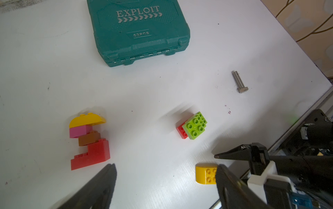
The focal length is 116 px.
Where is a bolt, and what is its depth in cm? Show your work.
Location: (238, 81)
Endpoints: (233, 71), (244, 91)
Size in the image = sqrt((244 - 233)^2 + (91 - 71)^2) = 23 px
Real size: about 6.8 cm
Distance = focal length * real size / size in the image = 116 * 6.8 / 23 = 34.3 cm
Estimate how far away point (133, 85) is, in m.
0.310
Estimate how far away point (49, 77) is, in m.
0.288
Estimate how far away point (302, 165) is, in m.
0.207
